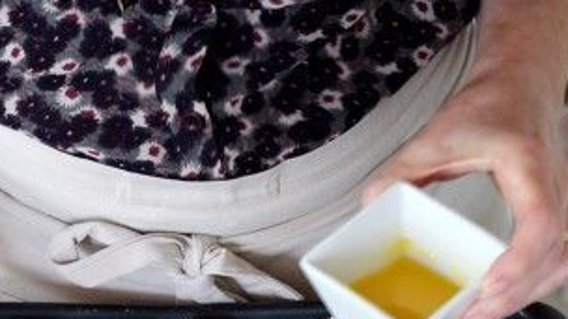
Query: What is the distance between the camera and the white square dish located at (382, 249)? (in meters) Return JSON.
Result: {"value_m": 0.972}
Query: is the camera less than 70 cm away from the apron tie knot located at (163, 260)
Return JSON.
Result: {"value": false}
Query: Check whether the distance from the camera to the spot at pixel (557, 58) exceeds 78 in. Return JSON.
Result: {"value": false}
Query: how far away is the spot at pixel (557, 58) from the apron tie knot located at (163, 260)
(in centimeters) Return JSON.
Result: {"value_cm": 20.1}
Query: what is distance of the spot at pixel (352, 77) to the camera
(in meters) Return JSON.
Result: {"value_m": 1.045}
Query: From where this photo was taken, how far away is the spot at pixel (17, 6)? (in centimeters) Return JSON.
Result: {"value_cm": 100.8}
